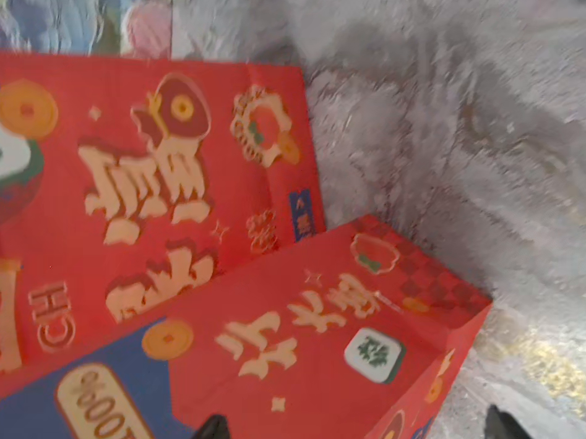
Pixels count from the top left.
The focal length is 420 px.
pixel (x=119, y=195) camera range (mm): 270
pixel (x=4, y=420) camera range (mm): 164
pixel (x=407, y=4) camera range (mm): 263
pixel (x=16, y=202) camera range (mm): 238
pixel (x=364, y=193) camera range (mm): 328
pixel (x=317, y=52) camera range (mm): 338
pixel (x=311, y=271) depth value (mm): 251
